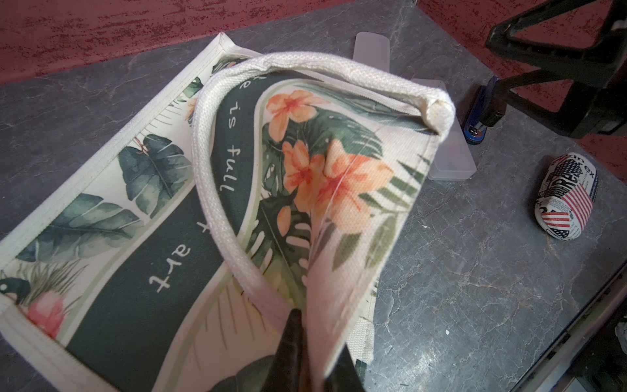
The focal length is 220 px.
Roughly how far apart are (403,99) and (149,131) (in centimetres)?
29.0

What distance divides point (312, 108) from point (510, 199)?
40.3 centimetres

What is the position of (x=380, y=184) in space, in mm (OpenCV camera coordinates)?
(27, -4, 87)

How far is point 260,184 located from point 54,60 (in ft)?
1.79

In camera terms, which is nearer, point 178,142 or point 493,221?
point 178,142

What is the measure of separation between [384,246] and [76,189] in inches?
12.00

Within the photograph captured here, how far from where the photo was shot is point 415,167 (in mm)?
93

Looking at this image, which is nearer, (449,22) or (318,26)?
(318,26)

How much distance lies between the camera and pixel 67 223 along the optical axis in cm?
21.0

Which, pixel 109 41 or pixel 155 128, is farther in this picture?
pixel 109 41

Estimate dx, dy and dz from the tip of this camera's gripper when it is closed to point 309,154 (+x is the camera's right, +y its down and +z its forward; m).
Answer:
(-0.001, -0.070, 0.021)

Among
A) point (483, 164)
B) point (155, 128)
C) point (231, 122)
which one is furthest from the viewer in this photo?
point (483, 164)

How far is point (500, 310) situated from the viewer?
0.936 ft

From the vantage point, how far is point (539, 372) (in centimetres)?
26.0

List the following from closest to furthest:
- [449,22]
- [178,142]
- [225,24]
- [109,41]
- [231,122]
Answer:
[231,122] < [178,142] < [109,41] < [225,24] < [449,22]

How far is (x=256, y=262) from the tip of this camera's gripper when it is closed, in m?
0.05

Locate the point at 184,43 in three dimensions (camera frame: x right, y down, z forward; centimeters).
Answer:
(-25.8, -28.7, 44.6)

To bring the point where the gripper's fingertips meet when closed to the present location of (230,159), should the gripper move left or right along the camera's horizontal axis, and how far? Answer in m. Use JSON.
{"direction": "left", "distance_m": 0.060}

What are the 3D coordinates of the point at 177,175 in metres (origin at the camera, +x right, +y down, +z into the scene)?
(-0.140, -0.018, 0.230)

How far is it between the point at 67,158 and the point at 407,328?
0.52 m

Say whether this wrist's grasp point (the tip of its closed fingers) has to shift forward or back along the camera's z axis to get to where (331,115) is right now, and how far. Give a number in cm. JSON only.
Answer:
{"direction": "forward", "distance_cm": 2.3}

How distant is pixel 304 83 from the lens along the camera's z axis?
5.80 inches

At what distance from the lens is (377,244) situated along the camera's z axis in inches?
3.02

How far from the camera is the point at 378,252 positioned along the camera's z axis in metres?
0.08

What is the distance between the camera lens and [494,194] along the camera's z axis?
36.1 centimetres

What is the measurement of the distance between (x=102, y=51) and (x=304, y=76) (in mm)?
511

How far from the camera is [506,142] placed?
412 millimetres
